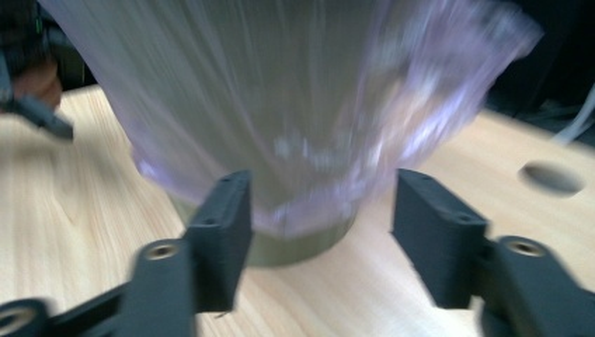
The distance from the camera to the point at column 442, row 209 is 74 millimetres.
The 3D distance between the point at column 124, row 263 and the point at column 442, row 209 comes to 235 millimetres.
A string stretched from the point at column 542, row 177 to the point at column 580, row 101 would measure 1725 millimetres.
